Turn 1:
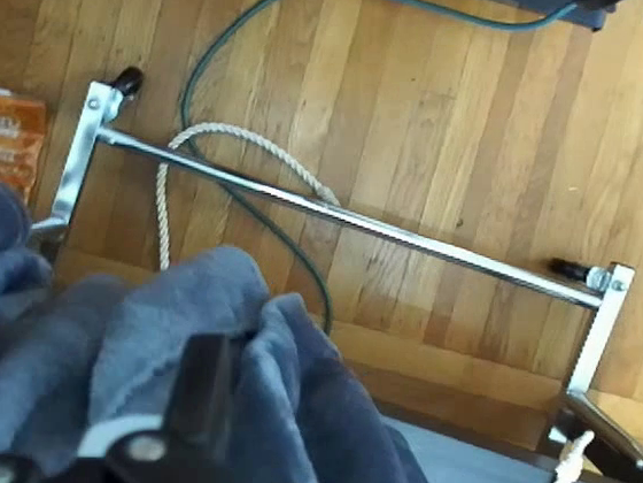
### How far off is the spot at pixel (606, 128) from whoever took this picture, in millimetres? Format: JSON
{"answer_mm": 1197}

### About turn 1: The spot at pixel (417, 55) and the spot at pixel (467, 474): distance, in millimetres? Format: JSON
{"answer_mm": 620}

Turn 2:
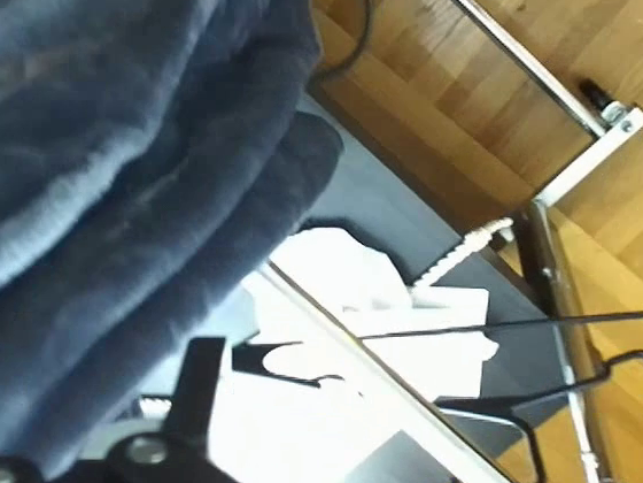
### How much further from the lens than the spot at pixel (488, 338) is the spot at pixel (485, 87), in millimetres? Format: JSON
{"answer_mm": 355}

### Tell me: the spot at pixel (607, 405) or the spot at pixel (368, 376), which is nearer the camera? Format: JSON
{"answer": "spot at pixel (368, 376)"}

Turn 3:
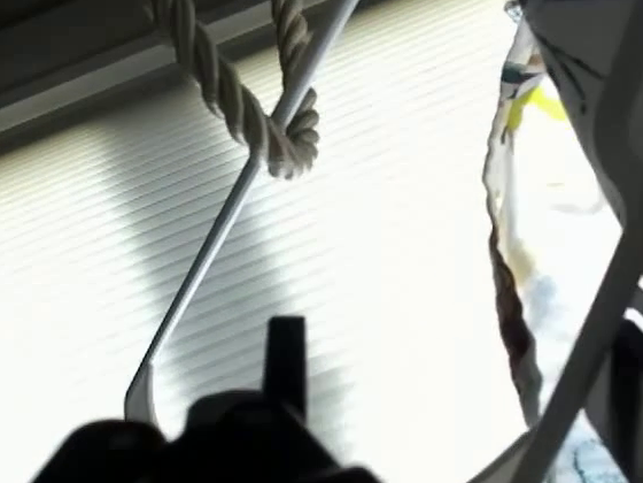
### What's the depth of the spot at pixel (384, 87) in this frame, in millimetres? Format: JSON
{"answer_mm": 1190}

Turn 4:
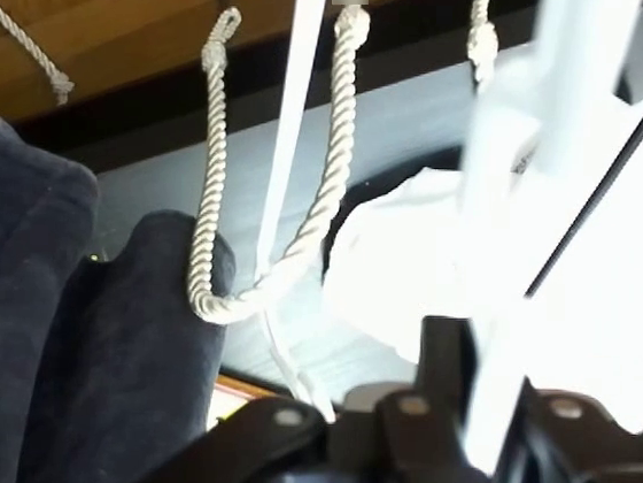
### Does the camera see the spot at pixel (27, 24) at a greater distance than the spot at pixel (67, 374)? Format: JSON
{"answer": true}

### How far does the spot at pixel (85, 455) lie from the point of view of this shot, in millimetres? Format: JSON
{"answer_mm": 308}

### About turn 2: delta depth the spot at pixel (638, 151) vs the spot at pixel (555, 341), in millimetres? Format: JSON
{"answer_mm": 377}

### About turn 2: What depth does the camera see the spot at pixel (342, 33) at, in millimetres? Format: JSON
{"answer_mm": 1245}

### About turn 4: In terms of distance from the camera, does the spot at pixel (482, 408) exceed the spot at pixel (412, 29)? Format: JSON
{"answer": false}

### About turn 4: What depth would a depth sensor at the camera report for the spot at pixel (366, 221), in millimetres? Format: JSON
{"answer_mm": 599}

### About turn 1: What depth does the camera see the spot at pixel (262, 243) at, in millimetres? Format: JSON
{"answer_mm": 1182}

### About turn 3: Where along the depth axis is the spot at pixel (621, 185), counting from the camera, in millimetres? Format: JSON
{"answer_mm": 206}

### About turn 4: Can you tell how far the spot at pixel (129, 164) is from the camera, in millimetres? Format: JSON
{"answer_mm": 598}

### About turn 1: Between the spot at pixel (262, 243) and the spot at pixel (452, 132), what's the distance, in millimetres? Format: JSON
{"answer_mm": 305}

